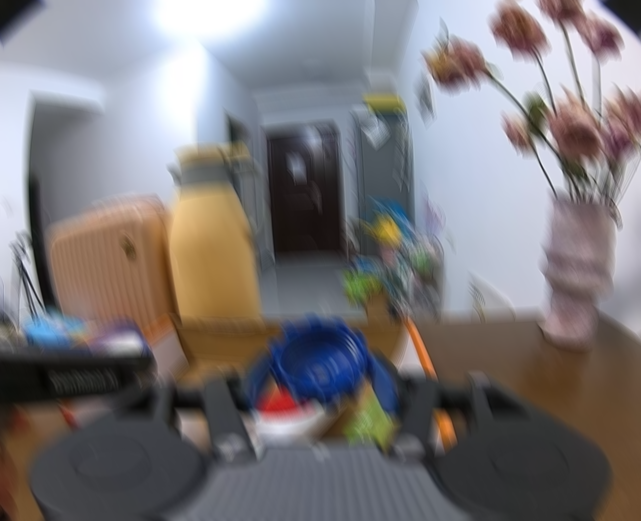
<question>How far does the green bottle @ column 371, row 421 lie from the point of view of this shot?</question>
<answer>approximately 0.25 metres</answer>
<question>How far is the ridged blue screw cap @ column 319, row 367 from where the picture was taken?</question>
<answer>approximately 0.15 metres</answer>
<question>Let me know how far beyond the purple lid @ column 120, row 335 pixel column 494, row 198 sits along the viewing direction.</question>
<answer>approximately 0.86 metres</answer>
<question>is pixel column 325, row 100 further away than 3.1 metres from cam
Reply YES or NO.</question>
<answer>YES</answer>
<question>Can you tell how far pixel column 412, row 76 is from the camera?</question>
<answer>approximately 2.04 metres</answer>
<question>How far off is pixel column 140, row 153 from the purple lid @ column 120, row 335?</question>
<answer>approximately 3.08 metres</answer>
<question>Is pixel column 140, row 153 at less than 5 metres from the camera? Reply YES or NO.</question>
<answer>YES</answer>
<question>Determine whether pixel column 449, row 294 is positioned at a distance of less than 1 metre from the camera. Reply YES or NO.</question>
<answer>NO</answer>
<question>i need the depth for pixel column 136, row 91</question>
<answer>approximately 2.18 metres</answer>
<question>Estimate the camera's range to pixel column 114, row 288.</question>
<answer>approximately 0.42 metres</answer>
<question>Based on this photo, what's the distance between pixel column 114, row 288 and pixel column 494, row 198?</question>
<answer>approximately 1.31 metres</answer>
